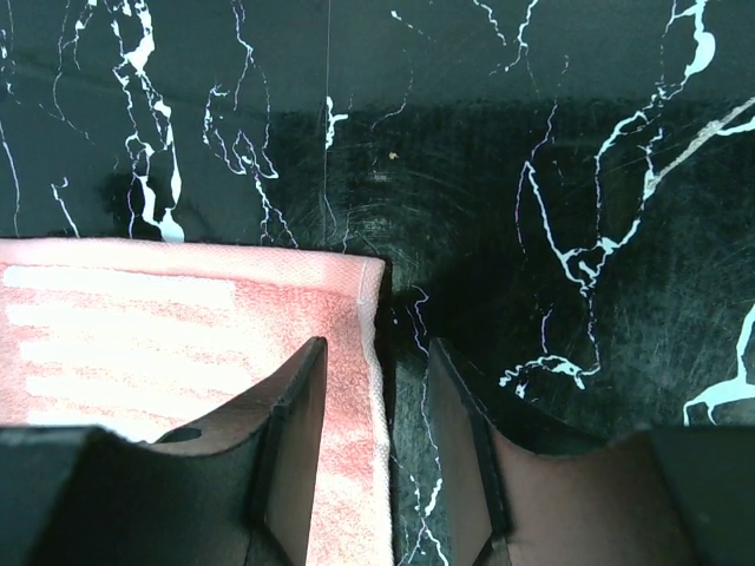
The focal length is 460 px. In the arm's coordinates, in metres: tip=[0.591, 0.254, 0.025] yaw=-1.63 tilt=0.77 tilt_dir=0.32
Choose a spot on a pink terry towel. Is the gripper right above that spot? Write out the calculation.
Pink terry towel: pixel (130, 336)
Spot straight below the gripper: (386, 340)
Gap right in the image: about -0.113 m
Gap up in the image: about -0.008 m
Image right, in the arm's axes = (cos(yaw), sin(yaw)) = (cos(-1.63), sin(-1.63)) = (-0.059, -0.998)
Image up, in the arm's axes = (-sin(yaw), cos(yaw)) = (0.998, -0.059)
Move = gap right * image right + gap up * image up = -0.113 * (-0.059, -0.998) + (-0.008) * (0.998, -0.059) = (-0.001, 0.113) m
Target = tip + move = (0.591, 0.254) + (-0.001, 0.113) = (0.590, 0.367) m
Distance to move = sqrt((-0.001)^2 + 0.113^2) = 0.113 m
Lined up (within 0.02 m)? 0.113 >= 0.02, so no
